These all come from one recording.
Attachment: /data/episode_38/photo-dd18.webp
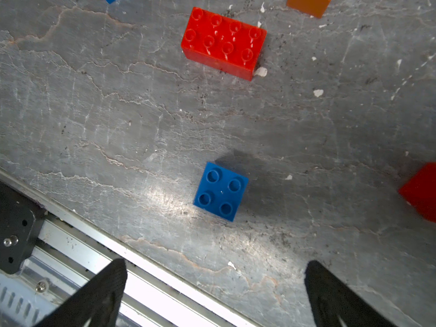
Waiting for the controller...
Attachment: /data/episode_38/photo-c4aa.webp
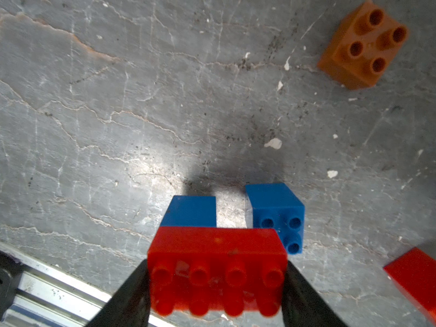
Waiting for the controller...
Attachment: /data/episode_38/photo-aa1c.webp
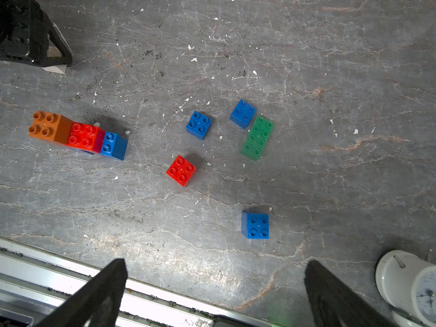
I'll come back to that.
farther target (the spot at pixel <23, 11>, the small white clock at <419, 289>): small white clock at <419, 289>
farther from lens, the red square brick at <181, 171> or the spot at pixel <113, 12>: spot at pixel <113, 12>
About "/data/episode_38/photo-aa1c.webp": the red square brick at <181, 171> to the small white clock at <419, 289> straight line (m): 0.361
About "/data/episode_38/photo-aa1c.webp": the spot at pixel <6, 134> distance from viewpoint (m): 0.293
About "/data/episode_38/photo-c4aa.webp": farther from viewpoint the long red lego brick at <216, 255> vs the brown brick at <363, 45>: brown brick
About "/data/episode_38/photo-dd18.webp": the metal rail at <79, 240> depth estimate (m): 0.188
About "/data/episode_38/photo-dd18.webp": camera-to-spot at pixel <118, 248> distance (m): 0.183
